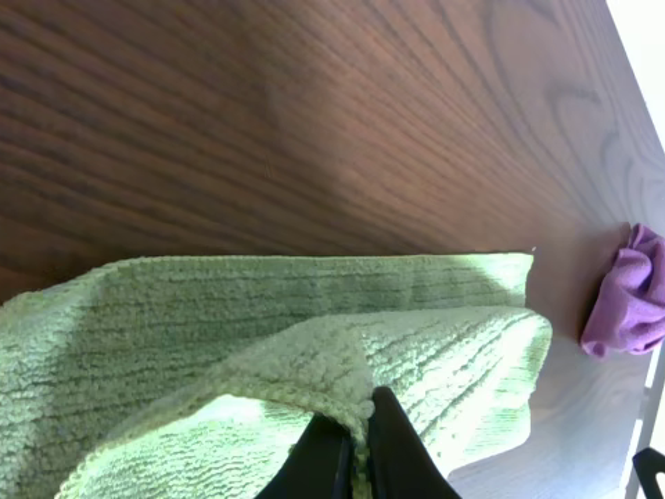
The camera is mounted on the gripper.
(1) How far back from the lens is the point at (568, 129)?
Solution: Roughly 13.1 inches.
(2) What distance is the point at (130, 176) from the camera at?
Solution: Roughly 4.9 inches.
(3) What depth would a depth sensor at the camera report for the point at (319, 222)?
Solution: Roughly 6.9 inches.
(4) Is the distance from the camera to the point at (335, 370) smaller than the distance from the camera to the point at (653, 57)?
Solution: Yes.
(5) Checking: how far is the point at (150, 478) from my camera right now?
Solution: Roughly 5.4 inches.
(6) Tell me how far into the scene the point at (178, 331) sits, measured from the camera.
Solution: Roughly 5.4 inches.
